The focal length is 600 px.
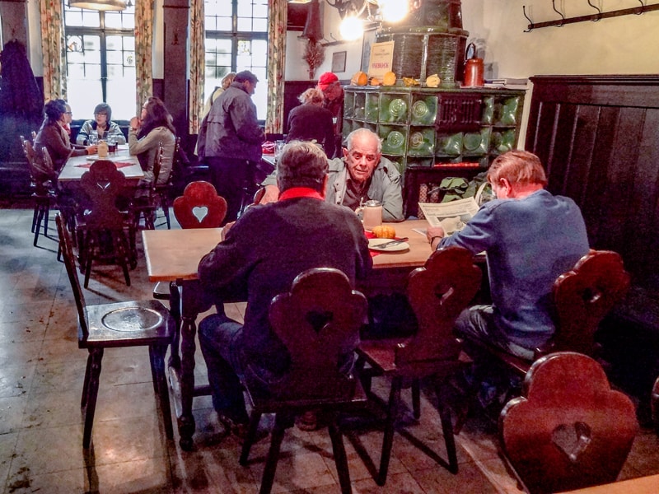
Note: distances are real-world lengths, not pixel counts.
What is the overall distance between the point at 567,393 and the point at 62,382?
250 centimetres

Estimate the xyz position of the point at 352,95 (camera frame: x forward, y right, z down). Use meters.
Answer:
(4.97, 0.20, -1.27)

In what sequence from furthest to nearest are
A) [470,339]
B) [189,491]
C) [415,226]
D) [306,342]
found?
[415,226], [470,339], [189,491], [306,342]

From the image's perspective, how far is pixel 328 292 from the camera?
5.80 feet

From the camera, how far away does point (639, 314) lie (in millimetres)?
2979

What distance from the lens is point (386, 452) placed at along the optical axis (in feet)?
7.65

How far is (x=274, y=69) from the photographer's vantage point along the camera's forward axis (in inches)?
330

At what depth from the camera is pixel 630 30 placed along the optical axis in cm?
339

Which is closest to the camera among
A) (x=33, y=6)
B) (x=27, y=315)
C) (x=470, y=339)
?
(x=470, y=339)

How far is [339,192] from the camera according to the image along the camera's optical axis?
126 inches

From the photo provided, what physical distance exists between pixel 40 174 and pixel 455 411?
401 cm

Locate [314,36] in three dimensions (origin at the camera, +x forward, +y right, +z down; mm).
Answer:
(8203, -210, -2895)

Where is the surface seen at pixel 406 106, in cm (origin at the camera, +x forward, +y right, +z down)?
(436, 56, -103)

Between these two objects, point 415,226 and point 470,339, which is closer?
point 470,339

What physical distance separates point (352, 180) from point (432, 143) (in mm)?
1415

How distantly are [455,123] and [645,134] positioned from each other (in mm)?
1432

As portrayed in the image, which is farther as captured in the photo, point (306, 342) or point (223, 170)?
point (223, 170)

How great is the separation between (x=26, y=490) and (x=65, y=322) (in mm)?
1622

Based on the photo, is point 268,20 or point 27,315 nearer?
point 27,315

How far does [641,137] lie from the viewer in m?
3.30

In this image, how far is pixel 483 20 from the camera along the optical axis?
4785 millimetres

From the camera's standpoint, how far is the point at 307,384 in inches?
76.8

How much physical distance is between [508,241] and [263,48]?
7291mm
